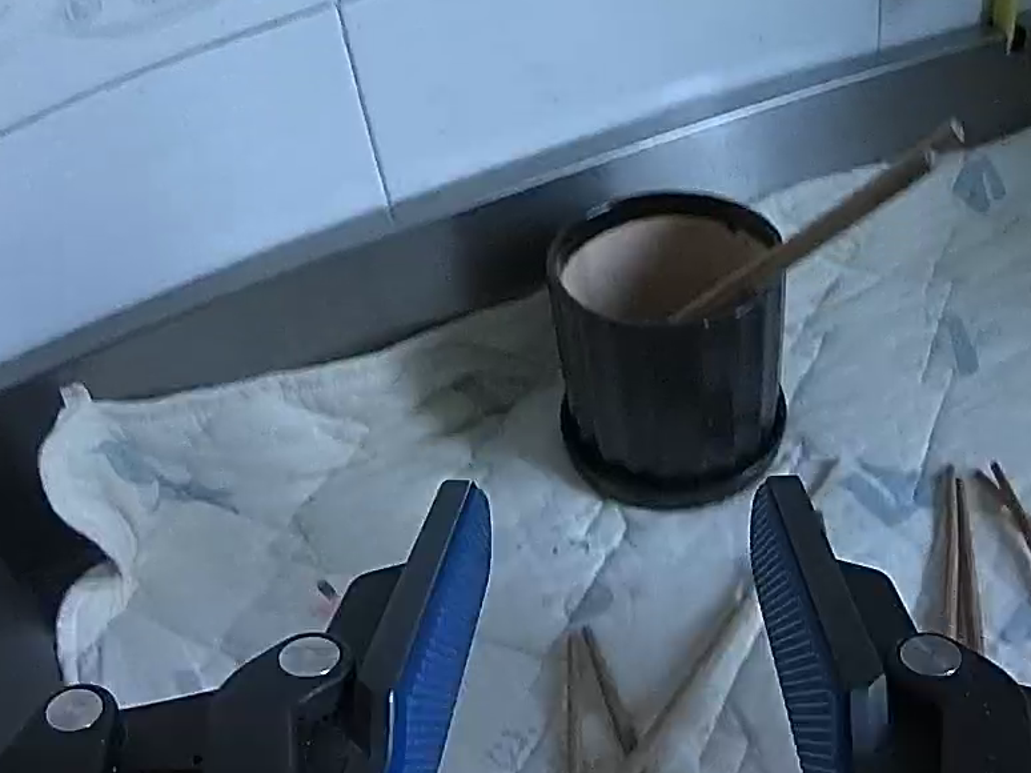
<question>The wooden chopstick at (x=918, y=161) vs the black pot at (x=673, y=415), which is nearer the lens?</question>
<answer>wooden chopstick</answer>
<question>Ignore everything else; how wide is the black pot at (x=673, y=415)? Report lengths in cm.</question>
<answer>9.6</answer>
<question>What is the longest measurement of the black pot at (x=673, y=415)? Report lengths in cm.</question>
<answer>14.9</answer>
